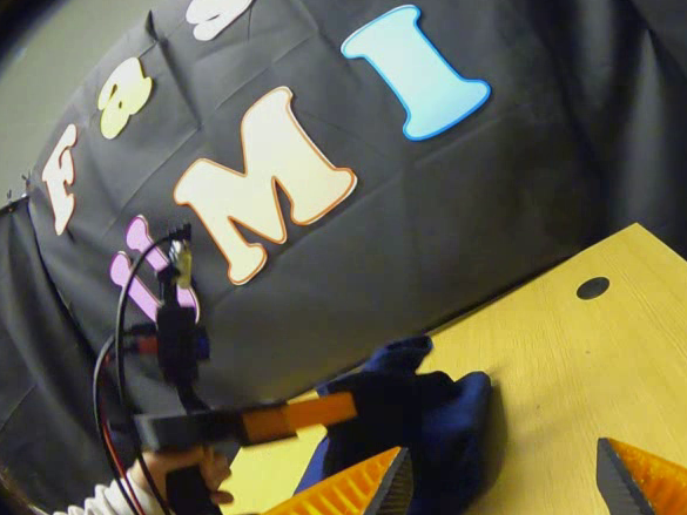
Which has more distance from the camera: the surface at x=281, y=329 or the surface at x=424, y=24? The surface at x=281, y=329.
Which has more distance from the camera: the surface at x=382, y=338 or the surface at x=480, y=17? The surface at x=382, y=338.
Which has more distance from the camera: the surface at x=595, y=93 or the surface at x=304, y=297? The surface at x=304, y=297.
